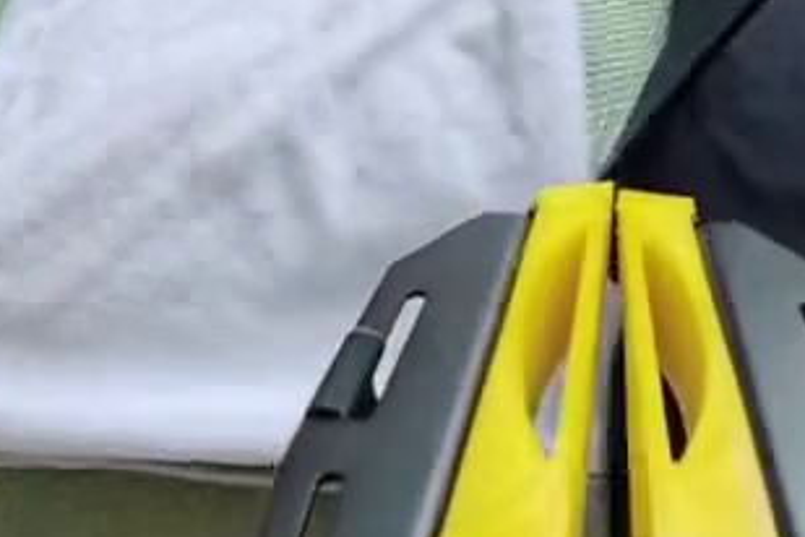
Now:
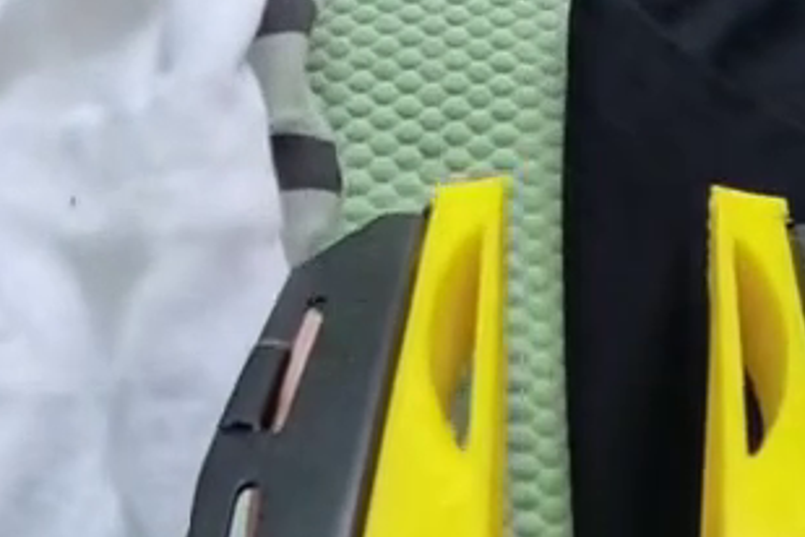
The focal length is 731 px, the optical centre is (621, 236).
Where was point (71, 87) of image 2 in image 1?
out of view
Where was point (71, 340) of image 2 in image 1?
out of view
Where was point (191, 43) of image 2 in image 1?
out of view
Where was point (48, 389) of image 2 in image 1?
out of view
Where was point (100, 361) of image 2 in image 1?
out of view
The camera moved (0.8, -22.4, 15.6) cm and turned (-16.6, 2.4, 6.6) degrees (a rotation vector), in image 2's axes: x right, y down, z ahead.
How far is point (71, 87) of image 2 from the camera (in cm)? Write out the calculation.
In image 1: out of view, so can't triangulate
Depth ≈ 12.5 cm
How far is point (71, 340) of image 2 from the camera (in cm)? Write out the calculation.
In image 1: out of view, so can't triangulate
Depth ≈ 11.4 cm
